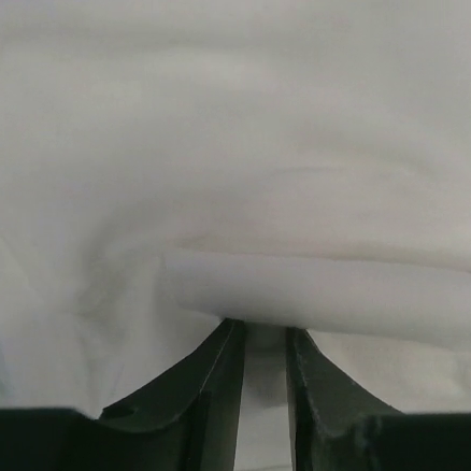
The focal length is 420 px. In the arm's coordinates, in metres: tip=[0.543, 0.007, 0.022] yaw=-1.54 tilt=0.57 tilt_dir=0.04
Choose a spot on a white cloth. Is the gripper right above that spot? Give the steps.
White cloth: pixel (431, 136)
Going straight down, the gripper lands at: (263, 324)
Error right in the picture: about 0.056 m
Error up in the picture: about 0.064 m
Picture right, in the arm's axes = (cos(yaw), sin(yaw)) = (cos(-1.54), sin(-1.54)) = (0.031, -1.000)
Picture up, in the arm's axes = (-sin(yaw), cos(yaw)) = (1.000, 0.031)
Move = error right * picture right + error up * picture up = 0.056 * (0.031, -1.000) + 0.064 * (1.000, 0.031) = (0.066, -0.054) m
Goal = tip + move = (0.543, 0.007) + (0.066, -0.054) = (0.609, -0.047) m
Distance to move = sqrt(0.066^2 + (-0.054)^2) = 0.085 m
Lined up (within 0.02 m)? 0.085 >= 0.02, so no
